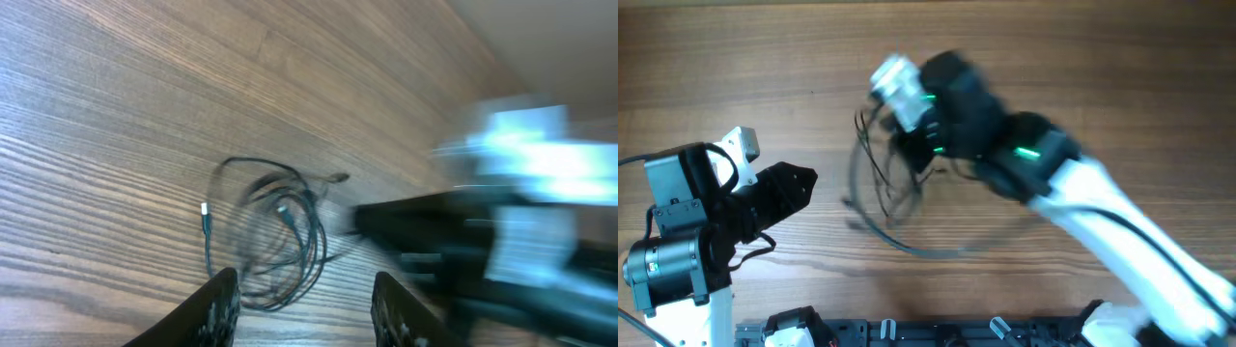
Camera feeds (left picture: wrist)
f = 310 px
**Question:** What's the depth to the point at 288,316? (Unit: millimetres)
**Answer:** About 400 millimetres.

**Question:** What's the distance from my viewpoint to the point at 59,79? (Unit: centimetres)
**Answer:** 27.4 centimetres from the camera.

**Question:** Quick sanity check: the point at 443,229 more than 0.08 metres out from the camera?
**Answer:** Yes.

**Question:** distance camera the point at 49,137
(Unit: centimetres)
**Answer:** Close to 27.0 centimetres.

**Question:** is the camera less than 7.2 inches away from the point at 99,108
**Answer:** No.

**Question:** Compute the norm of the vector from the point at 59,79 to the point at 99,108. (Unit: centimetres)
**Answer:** Roughly 3.7 centimetres.

